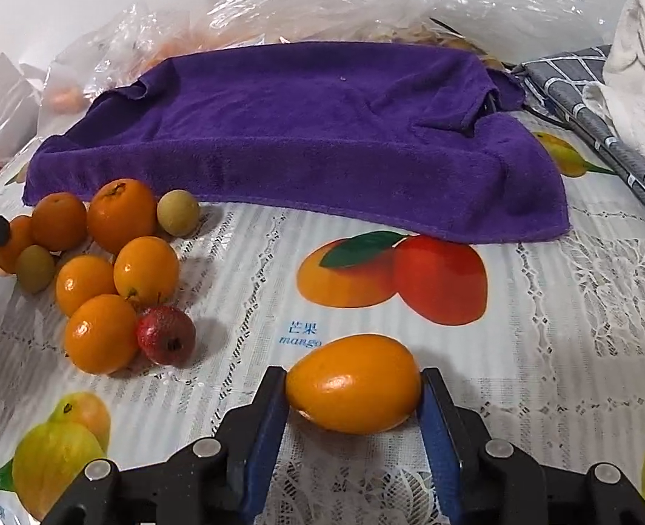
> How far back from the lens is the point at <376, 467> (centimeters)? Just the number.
10.7
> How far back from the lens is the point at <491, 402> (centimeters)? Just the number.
11.6
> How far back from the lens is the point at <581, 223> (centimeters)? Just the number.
17.4
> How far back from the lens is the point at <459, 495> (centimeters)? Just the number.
5.9
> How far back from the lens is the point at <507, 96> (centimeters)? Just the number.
27.5
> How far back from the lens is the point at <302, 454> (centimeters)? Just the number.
11.2
